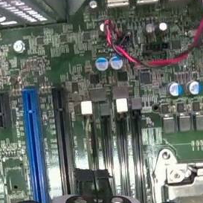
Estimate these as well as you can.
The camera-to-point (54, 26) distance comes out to 8 in.
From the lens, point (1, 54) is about 8 in away.
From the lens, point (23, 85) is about 8 in away.
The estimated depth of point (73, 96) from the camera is 8 in.
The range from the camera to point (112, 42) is 8 in.
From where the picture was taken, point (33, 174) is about 8 in away.
